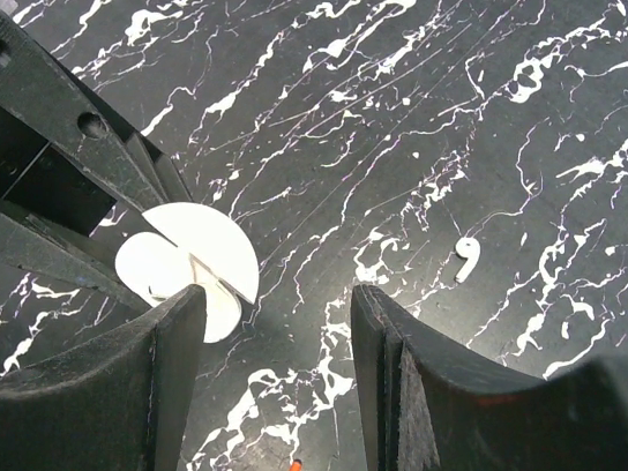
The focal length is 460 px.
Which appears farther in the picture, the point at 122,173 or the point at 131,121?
the point at 131,121

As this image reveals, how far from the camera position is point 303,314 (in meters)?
0.336

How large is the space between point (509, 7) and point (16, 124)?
1.287ft

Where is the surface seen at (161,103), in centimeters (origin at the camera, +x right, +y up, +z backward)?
(-13.5, 11.7, -39.9)

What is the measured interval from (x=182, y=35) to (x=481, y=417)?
44.2cm

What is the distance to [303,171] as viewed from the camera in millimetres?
368

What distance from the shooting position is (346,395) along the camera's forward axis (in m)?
0.318

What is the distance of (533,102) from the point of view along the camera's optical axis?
1.201ft

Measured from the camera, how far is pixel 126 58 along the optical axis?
41.6 centimetres

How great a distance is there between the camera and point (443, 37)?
0.390 metres

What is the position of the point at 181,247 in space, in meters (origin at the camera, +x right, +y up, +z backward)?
(-0.046, -0.004, -0.156)

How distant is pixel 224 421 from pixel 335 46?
0.318 m

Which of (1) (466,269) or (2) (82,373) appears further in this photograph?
(1) (466,269)

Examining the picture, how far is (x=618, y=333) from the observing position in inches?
12.32

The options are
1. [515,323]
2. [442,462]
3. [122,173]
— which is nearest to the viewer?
[442,462]

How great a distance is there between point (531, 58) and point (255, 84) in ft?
0.756

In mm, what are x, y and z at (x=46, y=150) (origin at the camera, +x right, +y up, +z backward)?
(-104, 33, -172)

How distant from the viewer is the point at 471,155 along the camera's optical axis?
358 mm

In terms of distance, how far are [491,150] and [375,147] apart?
8.9 cm

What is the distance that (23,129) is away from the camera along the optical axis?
0.160 metres

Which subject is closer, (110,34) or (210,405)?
(210,405)

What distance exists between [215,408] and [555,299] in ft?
0.836

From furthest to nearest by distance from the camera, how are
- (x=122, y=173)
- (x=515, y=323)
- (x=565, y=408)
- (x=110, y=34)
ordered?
(x=110, y=34) → (x=515, y=323) → (x=122, y=173) → (x=565, y=408)
